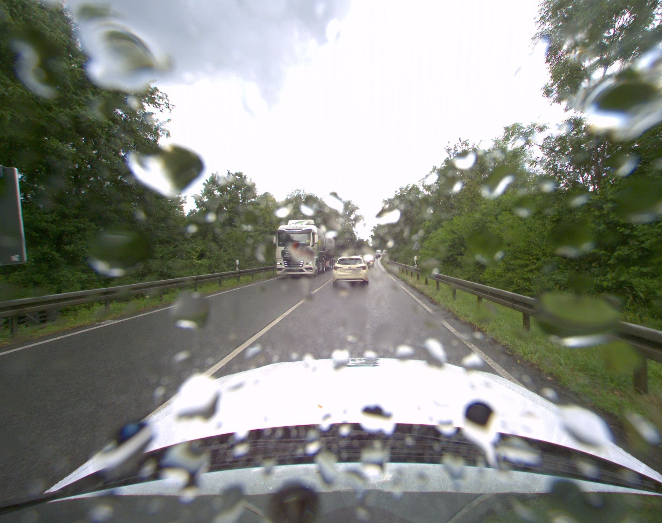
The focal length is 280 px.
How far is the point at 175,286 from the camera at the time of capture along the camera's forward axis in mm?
10803

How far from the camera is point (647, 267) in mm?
5331

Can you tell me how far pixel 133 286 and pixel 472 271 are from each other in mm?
13905

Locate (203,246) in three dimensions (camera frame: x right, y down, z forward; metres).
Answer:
(-7.80, -0.92, 18.09)

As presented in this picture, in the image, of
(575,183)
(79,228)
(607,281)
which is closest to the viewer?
(607,281)

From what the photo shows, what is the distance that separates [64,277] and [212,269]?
7.96m

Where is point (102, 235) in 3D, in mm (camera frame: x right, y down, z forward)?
(-9283, -1088, 12295)

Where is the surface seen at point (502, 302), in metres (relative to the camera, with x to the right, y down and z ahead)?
(3.37, 0.79, 5.29)

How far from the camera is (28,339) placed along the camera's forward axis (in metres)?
6.00

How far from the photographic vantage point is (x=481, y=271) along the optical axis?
12.7 m

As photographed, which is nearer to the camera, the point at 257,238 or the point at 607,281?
the point at 607,281

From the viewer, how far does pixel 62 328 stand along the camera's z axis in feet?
21.9

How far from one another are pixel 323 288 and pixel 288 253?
285 inches

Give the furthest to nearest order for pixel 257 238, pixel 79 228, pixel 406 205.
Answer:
pixel 406 205, pixel 257 238, pixel 79 228

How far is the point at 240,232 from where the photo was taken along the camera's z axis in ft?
87.0

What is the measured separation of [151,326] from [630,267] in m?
10.3

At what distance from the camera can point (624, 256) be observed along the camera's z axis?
5.94 metres

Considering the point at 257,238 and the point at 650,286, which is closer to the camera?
the point at 650,286

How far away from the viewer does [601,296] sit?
6.25m

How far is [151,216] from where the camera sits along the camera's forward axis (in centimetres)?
1548

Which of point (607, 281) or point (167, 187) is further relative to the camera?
point (167, 187)

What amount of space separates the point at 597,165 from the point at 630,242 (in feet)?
11.1

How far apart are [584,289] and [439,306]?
11.4 ft
